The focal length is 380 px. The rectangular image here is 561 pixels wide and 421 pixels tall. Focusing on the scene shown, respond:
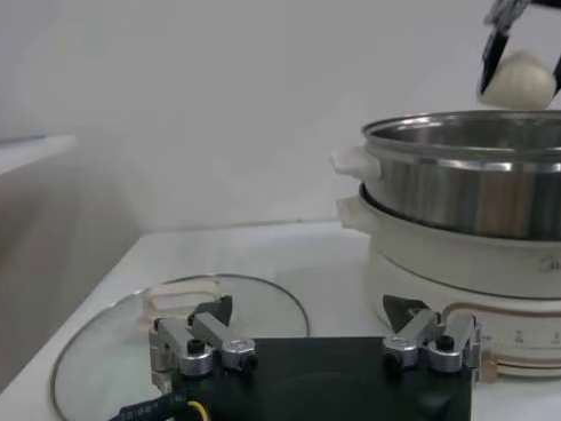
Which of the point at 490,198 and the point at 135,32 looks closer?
the point at 490,198

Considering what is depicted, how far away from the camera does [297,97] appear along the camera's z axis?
0.689m

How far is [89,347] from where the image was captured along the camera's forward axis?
441mm

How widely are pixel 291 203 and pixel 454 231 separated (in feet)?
1.524

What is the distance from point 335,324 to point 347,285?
0.090m

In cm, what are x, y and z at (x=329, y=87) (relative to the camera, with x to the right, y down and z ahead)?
(9.0, -22.3, 68.2)

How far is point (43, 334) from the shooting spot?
86.6 centimetres

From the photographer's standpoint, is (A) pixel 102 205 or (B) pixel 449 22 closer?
(B) pixel 449 22

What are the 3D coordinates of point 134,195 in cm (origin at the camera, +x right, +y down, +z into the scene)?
(-29.1, -3.1, 75.4)

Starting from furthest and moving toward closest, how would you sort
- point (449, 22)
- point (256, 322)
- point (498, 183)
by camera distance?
point (449, 22) > point (256, 322) > point (498, 183)

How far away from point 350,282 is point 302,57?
1.305 ft

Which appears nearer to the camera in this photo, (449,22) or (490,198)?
(490,198)

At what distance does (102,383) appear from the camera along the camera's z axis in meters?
0.384

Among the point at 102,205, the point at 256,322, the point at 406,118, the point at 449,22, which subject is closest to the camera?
the point at 256,322

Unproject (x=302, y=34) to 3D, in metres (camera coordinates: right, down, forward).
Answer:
(0.038, -0.304, 0.652)

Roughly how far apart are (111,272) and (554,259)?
59.7 cm

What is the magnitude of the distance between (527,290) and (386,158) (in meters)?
0.165

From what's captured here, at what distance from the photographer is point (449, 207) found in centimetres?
31.1

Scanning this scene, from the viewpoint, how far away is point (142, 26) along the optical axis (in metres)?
0.650

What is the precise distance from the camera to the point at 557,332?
0.314 metres

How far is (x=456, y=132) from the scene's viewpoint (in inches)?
20.19

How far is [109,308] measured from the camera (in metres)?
0.513

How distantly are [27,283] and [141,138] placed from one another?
422 millimetres
